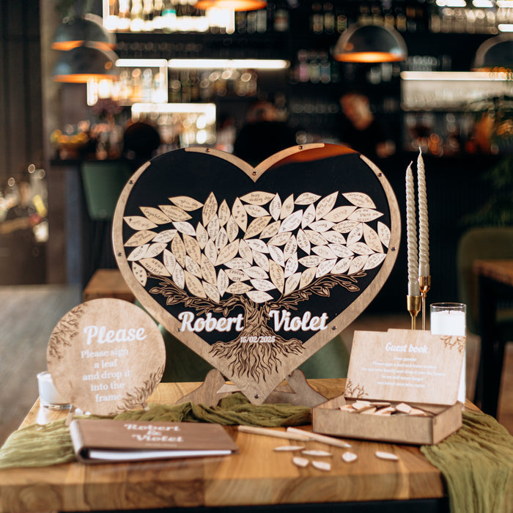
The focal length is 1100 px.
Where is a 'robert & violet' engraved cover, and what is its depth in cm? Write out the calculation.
Pixel: (147, 440)
Edges: (72, 440), (235, 444)
Size in the image = √((235 − 72)² + (444 − 440)²) = 163 px
Actual size ≈ 23.1 cm
Distance from the camera = focal length × actual size ÷ size in the image = 1100 × 23.1 ÷ 163 = 155.9 cm
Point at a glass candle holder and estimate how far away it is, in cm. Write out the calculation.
Pixel: (453, 327)
Edges: (445, 303), (464, 403)
Size in the image = √((464 − 445)² + (403 − 303)²) = 102 px
Actual size ≈ 17.6 cm
Distance from the camera = focal length × actual size ÷ size in the image = 1100 × 17.6 ÷ 102 = 189.8 cm
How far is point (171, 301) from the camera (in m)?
1.759
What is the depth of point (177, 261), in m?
1.762
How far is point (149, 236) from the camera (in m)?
1.759
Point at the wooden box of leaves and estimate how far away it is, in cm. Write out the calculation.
Pixel: (397, 388)
Edges: (314, 426), (463, 360)
Size in the image = √((463 − 314)² + (426 − 360)²) = 163 px
Actual size ≈ 24.7 cm
Distance from the camera = focal length × actual size ÷ size in the image = 1100 × 24.7 ÷ 163 = 166.7 cm
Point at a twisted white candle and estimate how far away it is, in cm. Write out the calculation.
Pixel: (412, 234)
Edges: (410, 163), (415, 294)
Size in the image = √((415 − 410)² + (294 − 163)²) = 131 px
Actual size ≈ 21.2 cm
Distance from the camera = focal length × actual size ÷ size in the image = 1100 × 21.2 ÷ 131 = 178.0 cm
